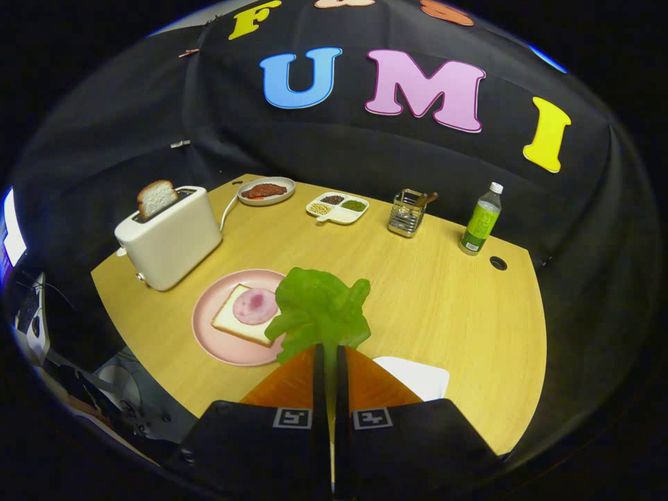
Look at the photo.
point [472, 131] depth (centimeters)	48.2
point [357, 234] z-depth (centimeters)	55.5
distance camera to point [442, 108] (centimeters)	47.2
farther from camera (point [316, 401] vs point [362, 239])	point [362, 239]
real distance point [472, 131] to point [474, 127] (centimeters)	1.9
